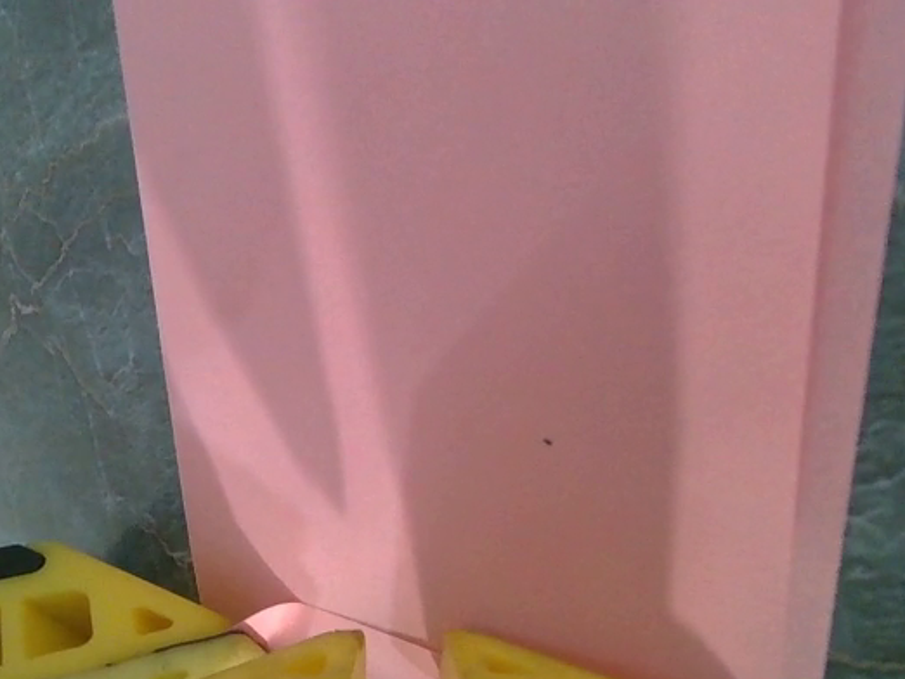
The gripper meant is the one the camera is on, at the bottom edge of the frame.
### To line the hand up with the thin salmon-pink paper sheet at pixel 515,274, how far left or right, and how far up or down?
right 1.2 cm, then up 5.2 cm

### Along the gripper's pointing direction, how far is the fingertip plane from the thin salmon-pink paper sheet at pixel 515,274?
roughly 0.8 cm

